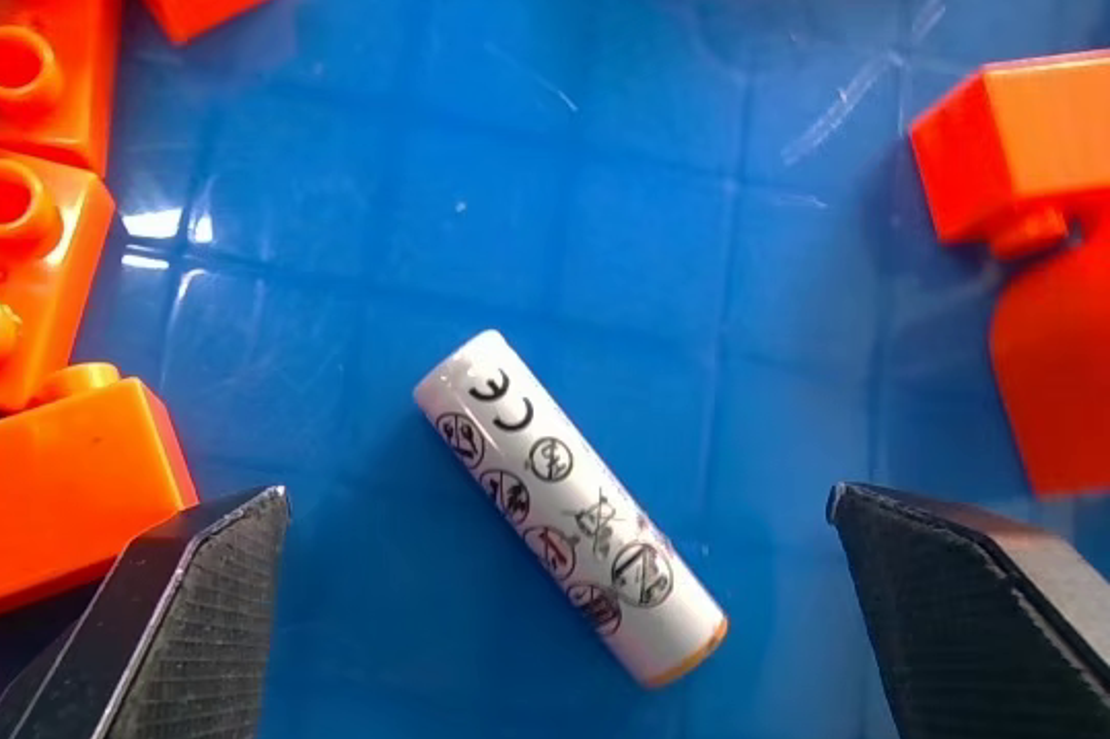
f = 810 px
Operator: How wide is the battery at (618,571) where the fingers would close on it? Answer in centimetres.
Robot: My estimate is 1.5cm.
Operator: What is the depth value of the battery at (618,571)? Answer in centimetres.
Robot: That's 10.7cm.
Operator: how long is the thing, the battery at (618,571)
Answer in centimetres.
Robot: Looks like 5.2cm.
